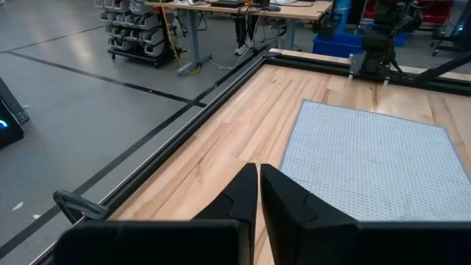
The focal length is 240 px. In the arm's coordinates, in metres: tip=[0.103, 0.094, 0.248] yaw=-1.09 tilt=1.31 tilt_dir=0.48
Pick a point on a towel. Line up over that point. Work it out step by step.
Towel: pixel (368, 162)
Spot straight below the gripper: below the image
Error right in the image ≈ 0.254 m
Error up in the image ≈ 0.282 m
Image right, in the arm's axes = (cos(yaw), sin(yaw)) = (cos(-1.09), sin(-1.09)) = (0.462, -0.887)
Image up, in the arm's axes = (-sin(yaw), cos(yaw)) = (0.887, 0.462)
Move = error right * image right + error up * image up = 0.254 * (0.462, -0.887) + 0.282 * (0.887, 0.462) = (0.367, -0.095) m
Goal = tip + move = (0.103, 0.094) + (0.367, -0.095) = (0.470, -0.001) m
Distance to move = sqrt(0.367^2 + (-0.095)^2) = 0.379 m
Lined up before moving (within 0.02 m)? 0.379 >= 0.02, so no
